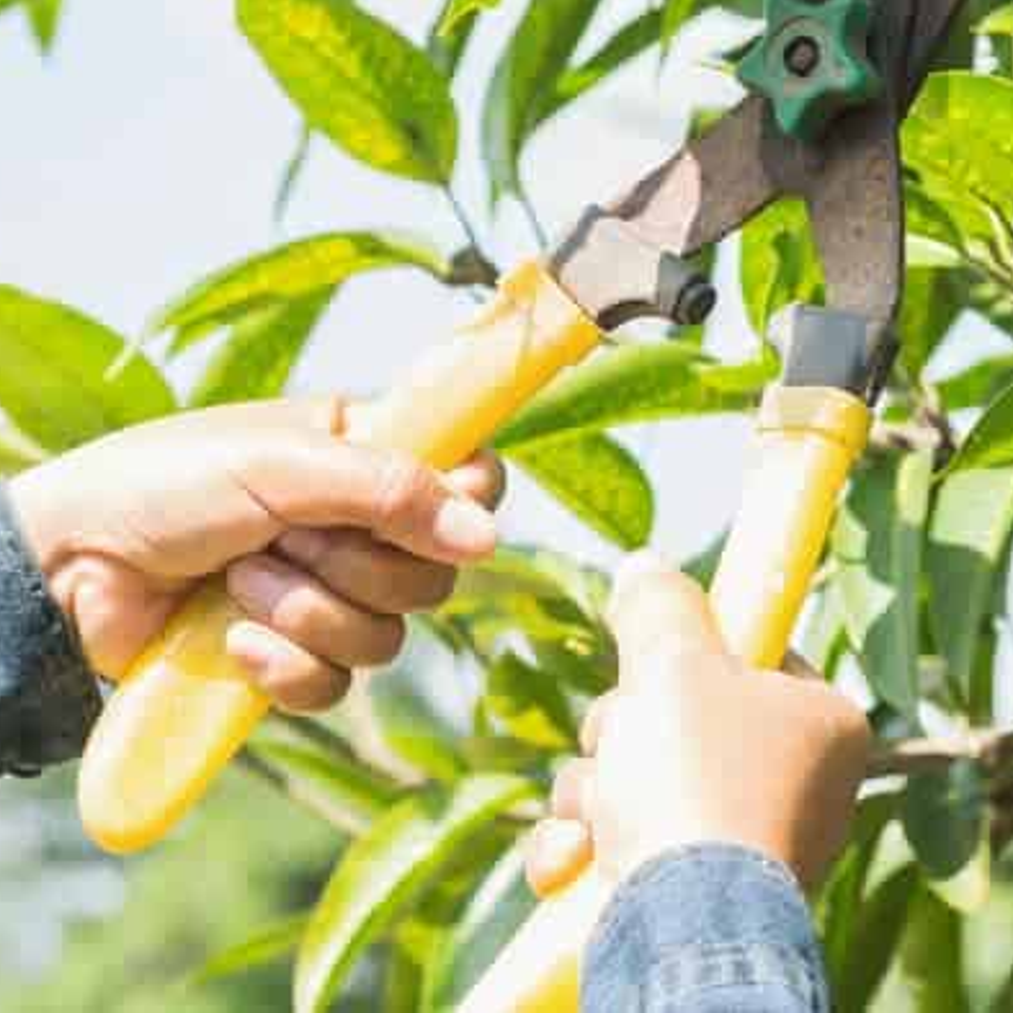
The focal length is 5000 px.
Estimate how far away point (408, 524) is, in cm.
159.3
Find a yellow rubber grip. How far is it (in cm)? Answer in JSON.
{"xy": [189, 653], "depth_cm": 160.7}
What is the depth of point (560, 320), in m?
1.60
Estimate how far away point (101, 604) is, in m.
1.68
